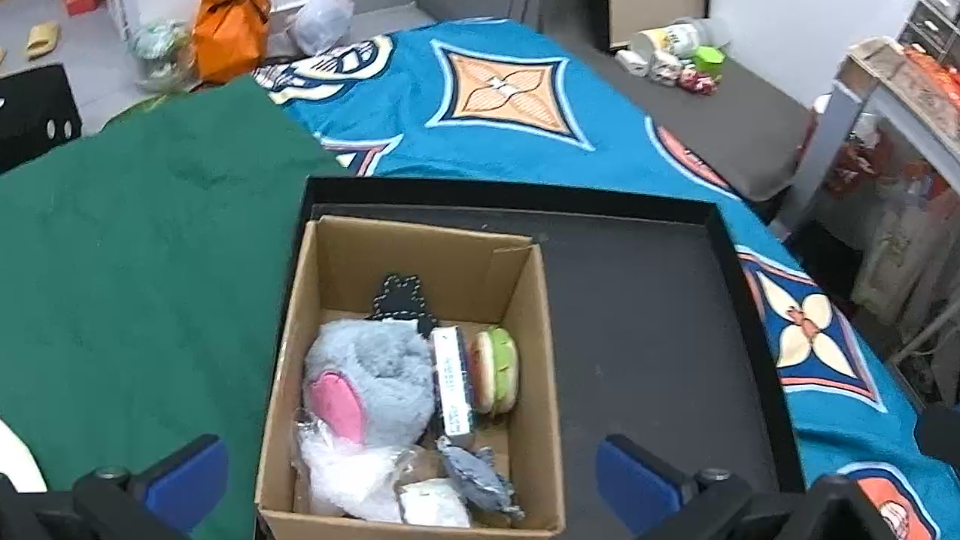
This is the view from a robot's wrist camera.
1. Suppose the left side of the image were blacked out. Would the part of the black tray at (648, 332) be hidden?
no
2. Does hugging the left side of the frame give less or more clearance from the black tray at (648, 332) than hugging the right side?
more
